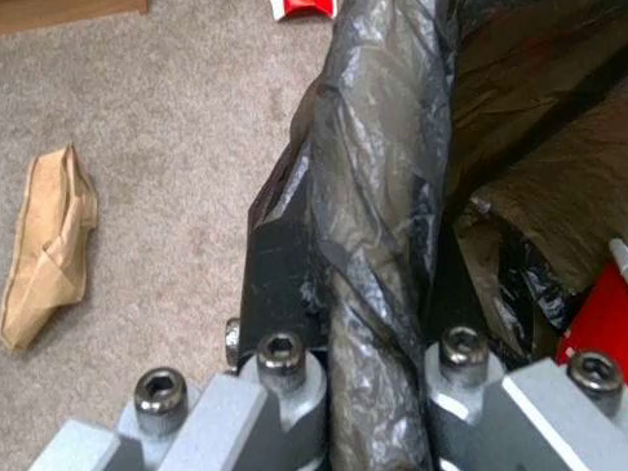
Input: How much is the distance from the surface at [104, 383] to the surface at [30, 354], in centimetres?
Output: Around 8.7 centimetres.
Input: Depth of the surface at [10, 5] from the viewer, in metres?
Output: Around 0.916 metres.
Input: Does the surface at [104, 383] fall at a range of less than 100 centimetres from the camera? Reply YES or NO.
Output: YES.
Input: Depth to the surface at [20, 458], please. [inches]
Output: Around 23.2 inches.
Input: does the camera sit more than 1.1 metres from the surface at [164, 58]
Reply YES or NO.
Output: NO.
